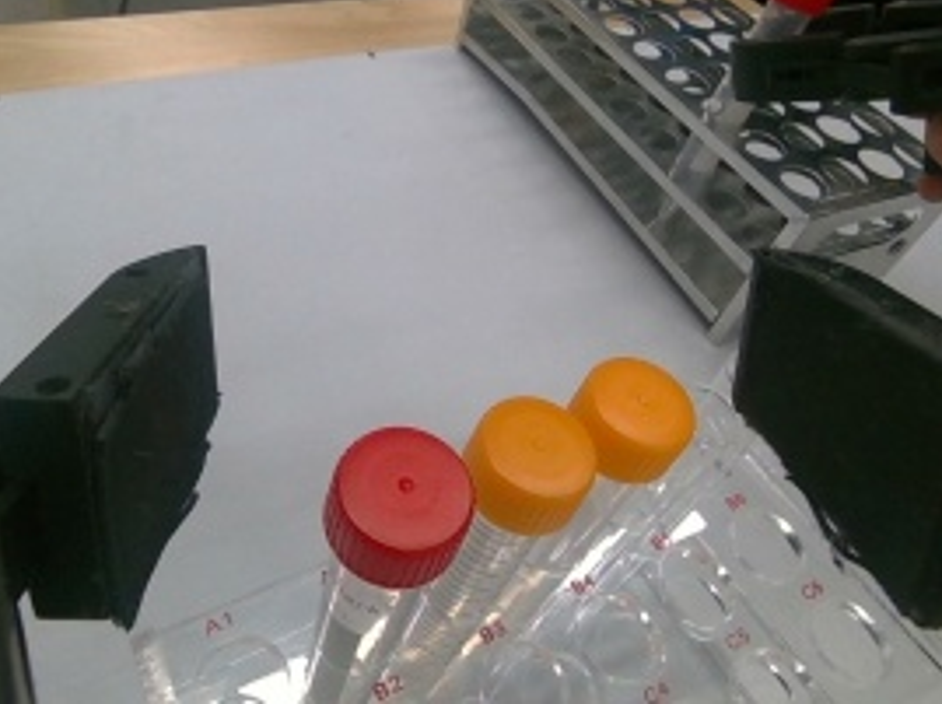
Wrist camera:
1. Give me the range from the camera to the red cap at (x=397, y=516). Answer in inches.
Maybe 4.1 in.
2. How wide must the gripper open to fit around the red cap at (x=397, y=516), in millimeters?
20 mm, roughly.
